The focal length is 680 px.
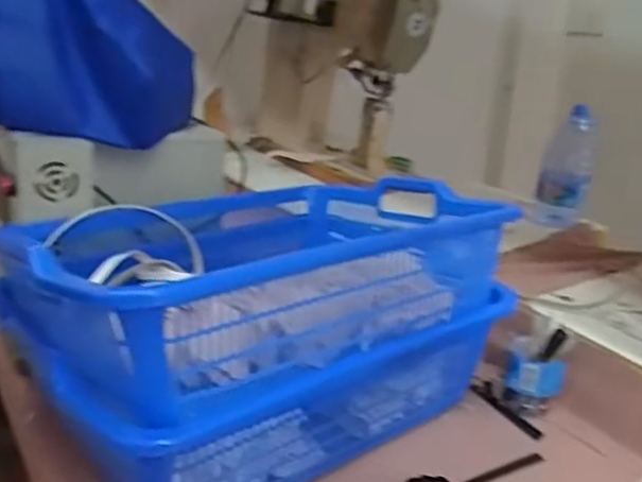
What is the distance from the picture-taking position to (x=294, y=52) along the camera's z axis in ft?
5.559

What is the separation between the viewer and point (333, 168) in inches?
62.72

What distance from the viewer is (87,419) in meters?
0.579

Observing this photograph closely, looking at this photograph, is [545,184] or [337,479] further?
[545,184]

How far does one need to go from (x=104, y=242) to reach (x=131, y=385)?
0.339 metres

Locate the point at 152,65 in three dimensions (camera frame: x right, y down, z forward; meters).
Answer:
(-0.222, -0.231, 0.893)

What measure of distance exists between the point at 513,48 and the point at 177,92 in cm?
175.9

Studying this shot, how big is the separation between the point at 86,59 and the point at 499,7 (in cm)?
188.1

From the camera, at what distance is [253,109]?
1.943m

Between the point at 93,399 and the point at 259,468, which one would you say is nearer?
the point at 93,399

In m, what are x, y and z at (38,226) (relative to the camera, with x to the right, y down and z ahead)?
(-0.328, -0.017, 0.788)

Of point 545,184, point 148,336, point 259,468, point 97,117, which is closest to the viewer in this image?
point 148,336

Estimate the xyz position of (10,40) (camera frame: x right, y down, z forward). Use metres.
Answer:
(-0.363, -0.234, 0.794)

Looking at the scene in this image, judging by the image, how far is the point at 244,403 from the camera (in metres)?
0.594

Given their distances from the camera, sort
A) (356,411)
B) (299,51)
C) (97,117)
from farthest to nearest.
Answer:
1. (299,51)
2. (97,117)
3. (356,411)

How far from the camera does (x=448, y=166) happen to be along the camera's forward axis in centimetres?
263.4

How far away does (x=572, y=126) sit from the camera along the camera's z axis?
1296mm

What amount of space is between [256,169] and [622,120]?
1.567 m

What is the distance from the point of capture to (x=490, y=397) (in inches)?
35.89

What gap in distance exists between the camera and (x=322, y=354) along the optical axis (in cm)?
69.6

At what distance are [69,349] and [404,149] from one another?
215.6cm

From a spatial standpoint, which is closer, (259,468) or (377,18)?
(259,468)

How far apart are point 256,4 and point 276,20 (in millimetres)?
113
